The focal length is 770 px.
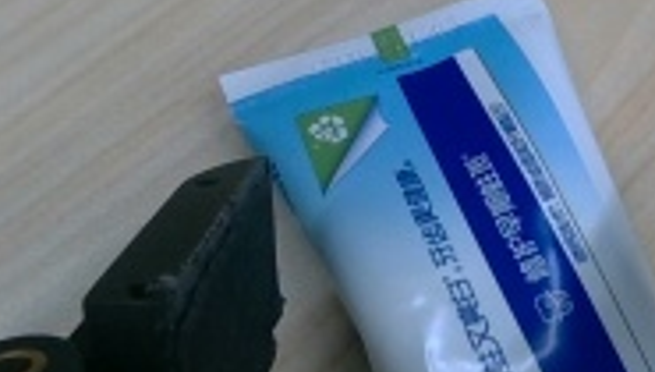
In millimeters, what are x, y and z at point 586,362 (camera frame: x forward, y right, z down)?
(106, 37, 25)

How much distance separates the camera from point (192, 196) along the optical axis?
90 mm

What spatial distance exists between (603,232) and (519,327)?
0.021m

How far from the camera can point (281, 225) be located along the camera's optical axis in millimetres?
136

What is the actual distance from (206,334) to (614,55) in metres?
0.100

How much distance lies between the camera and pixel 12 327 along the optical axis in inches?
5.31

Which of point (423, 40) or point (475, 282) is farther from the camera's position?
point (423, 40)

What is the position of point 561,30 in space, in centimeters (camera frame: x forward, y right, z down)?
(14.3, 4.5, -3.0)

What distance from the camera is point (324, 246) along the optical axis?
0.122 meters

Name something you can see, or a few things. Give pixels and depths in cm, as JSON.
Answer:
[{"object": "toothpaste tube", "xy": [521, 320], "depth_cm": 10.8}]

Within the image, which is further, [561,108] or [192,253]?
[561,108]

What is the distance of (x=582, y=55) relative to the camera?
0.141 meters

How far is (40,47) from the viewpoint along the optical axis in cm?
15.0

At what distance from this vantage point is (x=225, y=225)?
0.083 m

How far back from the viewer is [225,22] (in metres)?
0.149

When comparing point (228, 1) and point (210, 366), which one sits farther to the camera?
point (228, 1)

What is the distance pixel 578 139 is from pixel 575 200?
12 mm

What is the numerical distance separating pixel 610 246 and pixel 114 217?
0.273 feet
